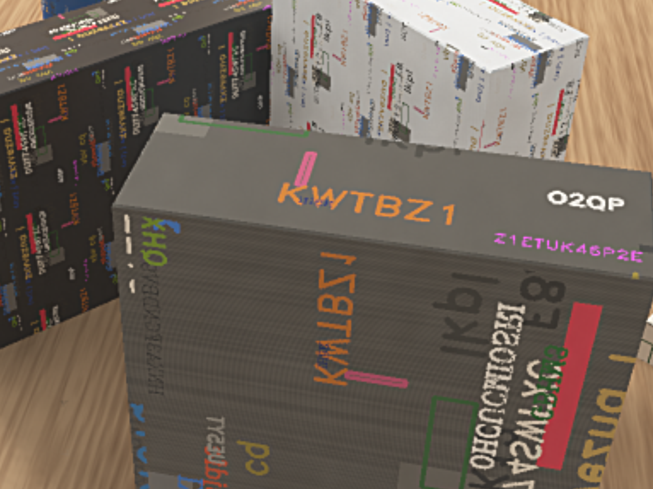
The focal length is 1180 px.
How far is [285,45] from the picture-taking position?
652 mm

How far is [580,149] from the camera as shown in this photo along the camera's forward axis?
84.9cm

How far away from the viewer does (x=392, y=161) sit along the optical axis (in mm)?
413

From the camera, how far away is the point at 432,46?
554 mm

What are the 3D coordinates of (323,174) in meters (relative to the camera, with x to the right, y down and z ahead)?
(-0.001, -0.024, 0.405)

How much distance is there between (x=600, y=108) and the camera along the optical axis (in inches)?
35.26

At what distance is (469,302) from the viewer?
0.383 meters

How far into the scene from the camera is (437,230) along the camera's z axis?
0.381 meters

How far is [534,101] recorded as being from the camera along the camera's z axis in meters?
0.559

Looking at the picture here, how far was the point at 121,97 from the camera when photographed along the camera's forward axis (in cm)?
62.2
